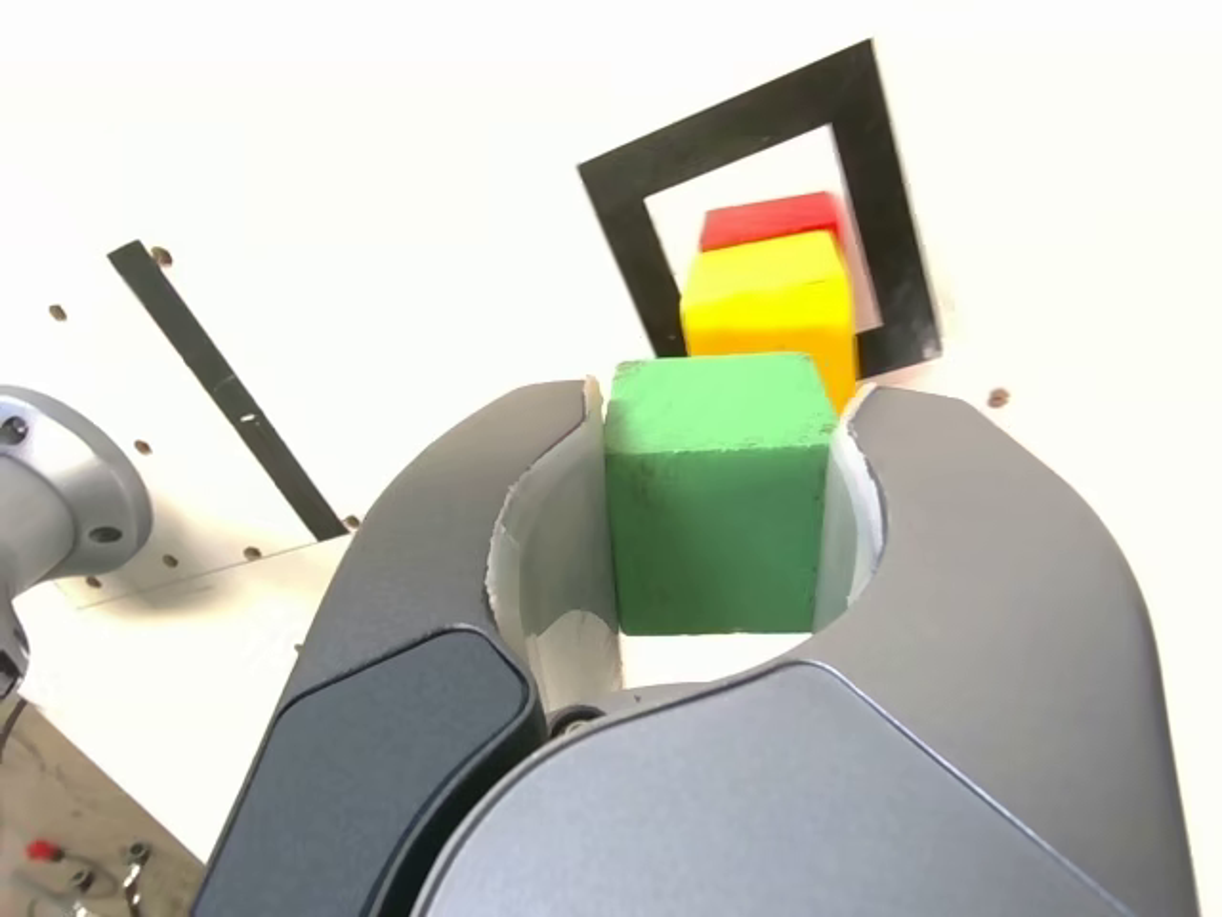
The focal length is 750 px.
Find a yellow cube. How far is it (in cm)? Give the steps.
Position in the image: (757, 297)
Opposite edges: (686, 337), (852, 319)
Size in the image = √((852 − 686)² + (337 − 319)²) = 167 px
Actual size ≈ 4.0 cm
Depth = focal length × actual size / size in the image = 750 × 4.0 / 167 = 18.0 cm
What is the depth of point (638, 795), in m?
0.06
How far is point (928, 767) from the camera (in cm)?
5.4
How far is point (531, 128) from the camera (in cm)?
24.5
